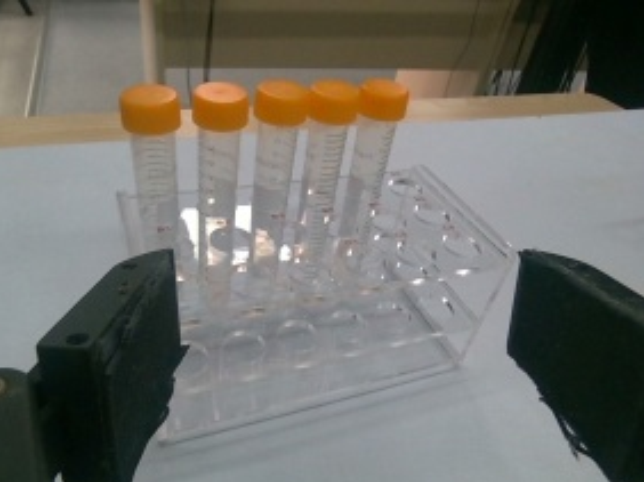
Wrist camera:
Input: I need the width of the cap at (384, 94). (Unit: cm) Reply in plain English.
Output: The real width of the cap at (384, 94) is roughly 1.9 centimeters.
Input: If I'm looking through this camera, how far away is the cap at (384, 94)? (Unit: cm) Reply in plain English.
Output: The cap at (384, 94) appears at a camera distance of 20.0 centimeters.
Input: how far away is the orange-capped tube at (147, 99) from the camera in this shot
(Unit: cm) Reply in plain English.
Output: From the lens, the orange-capped tube at (147, 99) is about 17.0 centimeters away.
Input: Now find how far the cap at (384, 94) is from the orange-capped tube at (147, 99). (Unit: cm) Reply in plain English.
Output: The segment joining the orange-capped tube at (147, 99) and the cap at (384, 94) has a length of 9.3 centimeters.
